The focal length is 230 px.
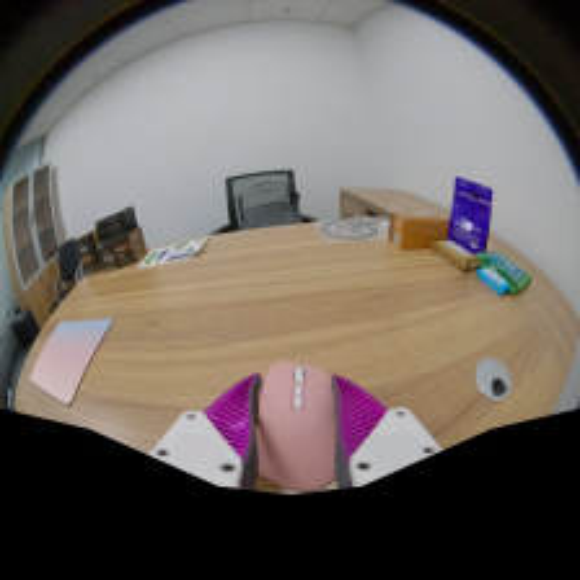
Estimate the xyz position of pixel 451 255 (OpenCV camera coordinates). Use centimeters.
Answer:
(35.0, -7.5, 39.5)

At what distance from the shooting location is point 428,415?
159 millimetres

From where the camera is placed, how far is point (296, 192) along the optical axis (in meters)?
1.203

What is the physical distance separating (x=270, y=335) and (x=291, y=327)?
2.9 cm

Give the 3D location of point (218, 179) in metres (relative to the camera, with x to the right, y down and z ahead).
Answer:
(-0.552, -0.844, 1.539)

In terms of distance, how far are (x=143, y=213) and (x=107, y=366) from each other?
1824mm

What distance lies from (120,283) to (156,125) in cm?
163.0

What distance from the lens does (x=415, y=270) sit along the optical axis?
39.1cm

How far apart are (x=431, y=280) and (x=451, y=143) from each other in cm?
102.0

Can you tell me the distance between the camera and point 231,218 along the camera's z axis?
4.232ft

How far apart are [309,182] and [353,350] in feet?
5.408

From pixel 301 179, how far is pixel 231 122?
28.63 inches

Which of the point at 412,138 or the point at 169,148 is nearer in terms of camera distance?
the point at 412,138

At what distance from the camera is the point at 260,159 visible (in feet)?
4.902

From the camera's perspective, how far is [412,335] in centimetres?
25.4

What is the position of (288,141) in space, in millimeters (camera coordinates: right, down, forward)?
(-13, -1114, 1438)

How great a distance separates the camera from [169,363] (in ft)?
0.807

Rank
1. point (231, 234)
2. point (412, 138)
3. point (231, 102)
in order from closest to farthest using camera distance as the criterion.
point (231, 234)
point (412, 138)
point (231, 102)

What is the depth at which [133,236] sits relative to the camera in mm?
535

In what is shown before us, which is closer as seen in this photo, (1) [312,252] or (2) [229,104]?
(1) [312,252]

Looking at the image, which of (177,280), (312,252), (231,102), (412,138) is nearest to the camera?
(177,280)

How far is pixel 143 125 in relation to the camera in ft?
3.779

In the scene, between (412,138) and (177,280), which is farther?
(412,138)
